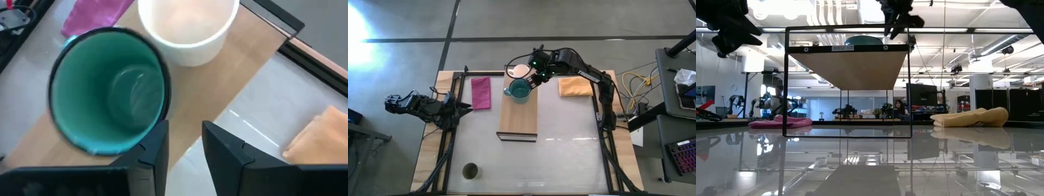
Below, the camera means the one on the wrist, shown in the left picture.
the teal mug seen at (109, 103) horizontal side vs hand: left
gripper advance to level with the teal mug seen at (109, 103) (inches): 4.4
